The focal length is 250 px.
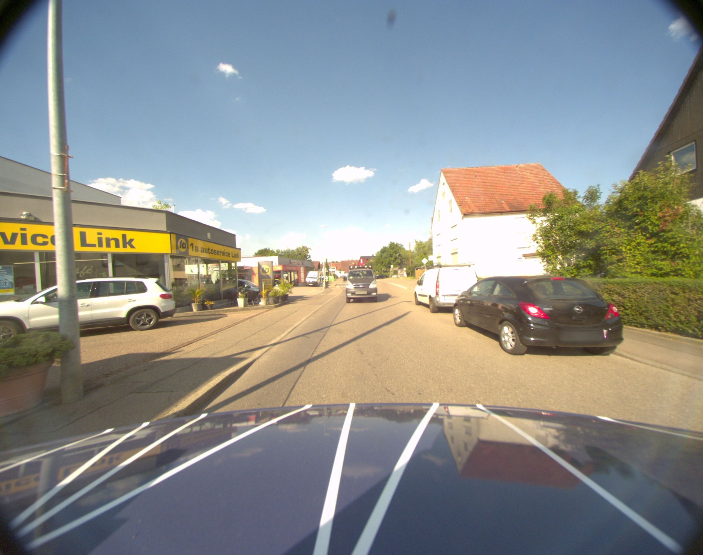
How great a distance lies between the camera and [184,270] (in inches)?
586

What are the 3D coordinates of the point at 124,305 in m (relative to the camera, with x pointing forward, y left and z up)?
(7.17, 6.65, -0.73)

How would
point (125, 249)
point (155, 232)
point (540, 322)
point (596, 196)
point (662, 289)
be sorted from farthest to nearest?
point (155, 232) → point (125, 249) → point (596, 196) → point (662, 289) → point (540, 322)

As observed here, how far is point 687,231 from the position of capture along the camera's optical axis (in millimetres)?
5337

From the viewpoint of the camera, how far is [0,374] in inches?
91.0

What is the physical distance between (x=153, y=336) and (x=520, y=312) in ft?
30.8

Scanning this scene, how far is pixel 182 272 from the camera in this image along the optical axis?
14.7m

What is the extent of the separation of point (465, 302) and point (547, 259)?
16.7 ft

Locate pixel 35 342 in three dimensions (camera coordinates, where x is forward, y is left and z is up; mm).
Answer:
(6878, 8848, -1734)

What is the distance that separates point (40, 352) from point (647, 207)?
36.9 feet

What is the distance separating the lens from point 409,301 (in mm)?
14431

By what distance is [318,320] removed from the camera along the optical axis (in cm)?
939

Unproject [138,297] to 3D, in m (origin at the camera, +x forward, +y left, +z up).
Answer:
(7.53, 6.54, -0.51)

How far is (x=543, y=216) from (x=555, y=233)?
2.05 m

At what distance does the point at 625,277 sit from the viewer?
6.34 metres

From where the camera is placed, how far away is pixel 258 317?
10461 millimetres

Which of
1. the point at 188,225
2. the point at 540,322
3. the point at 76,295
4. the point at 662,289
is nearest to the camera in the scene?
the point at 540,322

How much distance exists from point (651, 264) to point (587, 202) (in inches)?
123

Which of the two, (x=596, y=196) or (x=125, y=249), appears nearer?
(x=596, y=196)

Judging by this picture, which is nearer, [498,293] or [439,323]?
[498,293]

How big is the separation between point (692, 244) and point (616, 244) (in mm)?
1242

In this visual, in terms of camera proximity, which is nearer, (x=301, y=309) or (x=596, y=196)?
(x=596, y=196)

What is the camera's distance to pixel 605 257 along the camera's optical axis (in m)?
6.94
